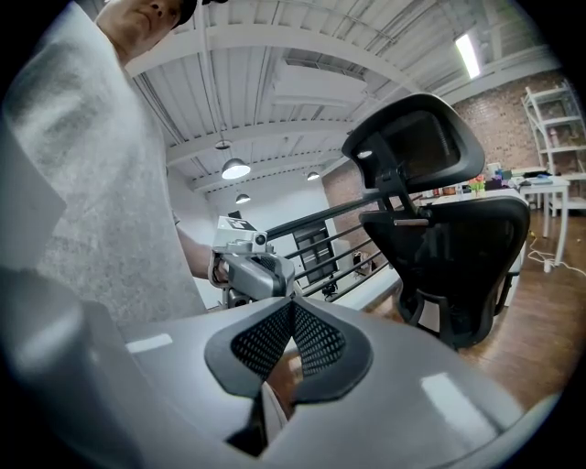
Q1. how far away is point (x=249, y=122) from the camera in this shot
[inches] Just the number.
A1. 88.2

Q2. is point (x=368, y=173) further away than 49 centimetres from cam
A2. no

